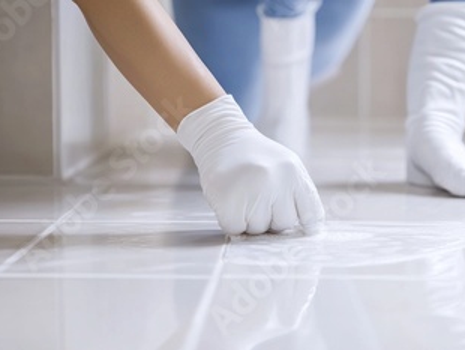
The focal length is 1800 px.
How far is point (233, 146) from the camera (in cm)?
152.5
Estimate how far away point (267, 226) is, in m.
1.529
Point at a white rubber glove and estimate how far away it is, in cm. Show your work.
Pixel: (248, 173)
Endpoints: (189, 114), (308, 232)
Apparent size = √((308 - 189)² + (232 - 114)²) = 168 px
True size ≈ 14.0 cm
Distance = focal length · true size / apparent size = 1800 · 14.0 / 168 = 150.0 cm
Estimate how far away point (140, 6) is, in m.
1.509
